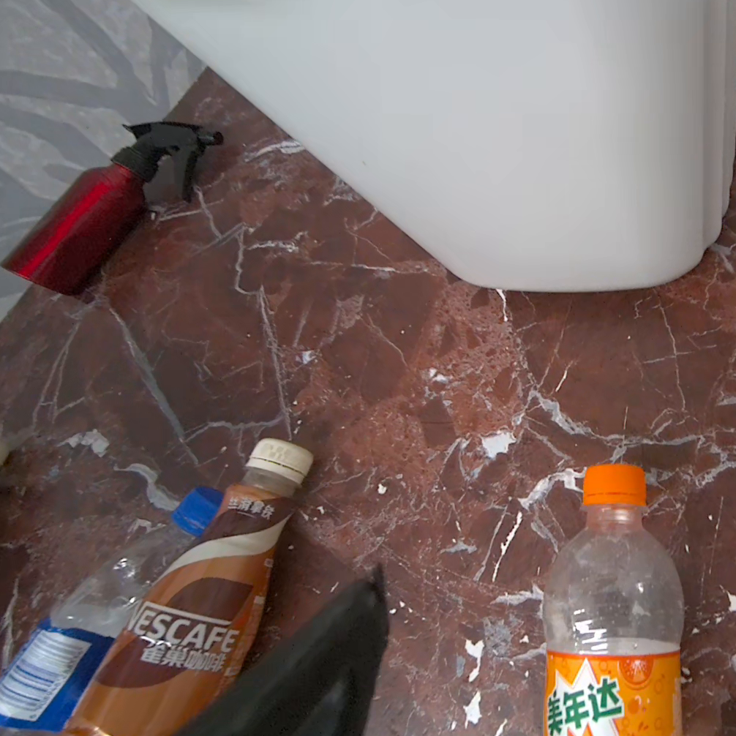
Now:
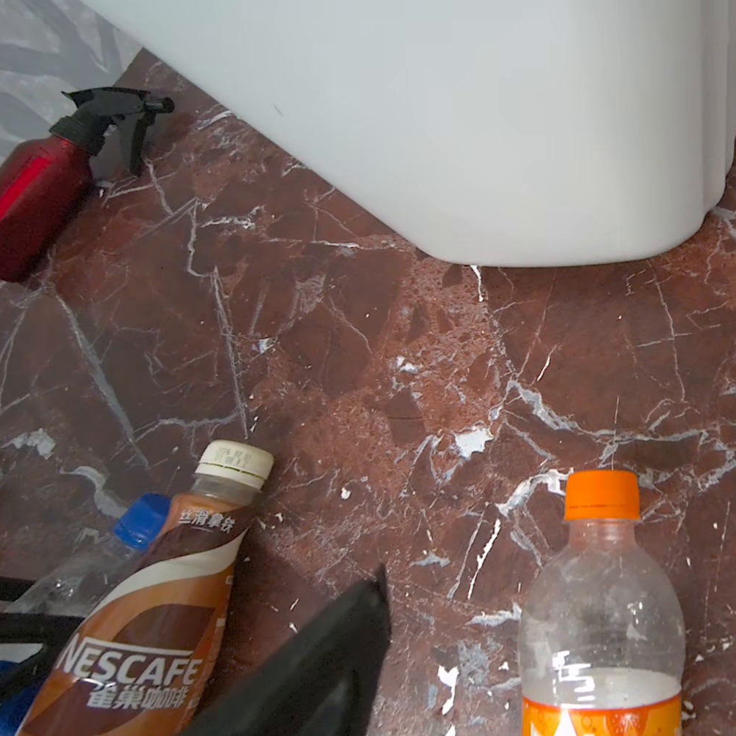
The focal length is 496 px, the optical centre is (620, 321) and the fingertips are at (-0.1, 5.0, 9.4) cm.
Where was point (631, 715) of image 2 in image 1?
[640, 662]
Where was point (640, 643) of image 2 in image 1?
[644, 618]
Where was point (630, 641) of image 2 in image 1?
[636, 617]
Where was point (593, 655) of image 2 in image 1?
[604, 626]
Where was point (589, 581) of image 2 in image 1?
[600, 564]
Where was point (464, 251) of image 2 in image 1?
[493, 275]
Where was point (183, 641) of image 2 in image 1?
[223, 612]
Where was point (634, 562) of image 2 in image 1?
[641, 545]
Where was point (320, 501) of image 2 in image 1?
[358, 495]
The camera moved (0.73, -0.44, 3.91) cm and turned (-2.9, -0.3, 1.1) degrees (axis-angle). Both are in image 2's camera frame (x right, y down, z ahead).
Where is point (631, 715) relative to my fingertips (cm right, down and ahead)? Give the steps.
In image 1: (640, 662)
Lens distortion: small
Corrected for the turn = (640, 662) rotated by (2.9, 0.3, -1.1) degrees = (648, 626)
Shift in y = 626 - 715 = -89 px
Pixels from centre = 626 - 321 = 305 px
Depth = (focal length × move down - pixels from centre × move ahead) / shift = (496 × (-0.44) - 305 × 3.91) / (-89) = (-218.24 - 1192.55) / (-89) = -1410.79 / (-89) = 15.9 cm
Right of the camera ≈ 0.4 cm
Down from the camera ≈ 11.9 cm
From the fingertips = (right, down, depth) - fingertips = (0.4, 11.9, 15.9) - (-0.1, 5.0, 9.4) = (0.5, 6.9, 6.5) cm
Between the fingers? no
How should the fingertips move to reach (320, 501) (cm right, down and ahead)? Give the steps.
In image 1: (358, 495)
Lens distortion: small
Corrected for the turn = (358, 495) rotated by (2.9, 0.3, -1.1) degrees = (369, 472)
Shift in x = 369 - 320 = 49 px
Pixels from centre = 369 - 620 = -251 px
Depth = (focal length × move right - pixels from centre × move ahead) / shift = (496 × 0.73 - (-251) × 3.91) / 49 = (362.08 - (-981.41)) / 49 = 1343.49 / 49 = 27.4 cm
Right of the camera ≈ -16.7 cm
Down from the camera ≈ 9.3 cm
From the fingertips = (right, down, depth) - fingertips = (-16.7, 9.3, 27.4) - (-0.1, 5.0, 9.4) = (-16.6, 4.3, 18.0) cm
Between the fingers? no
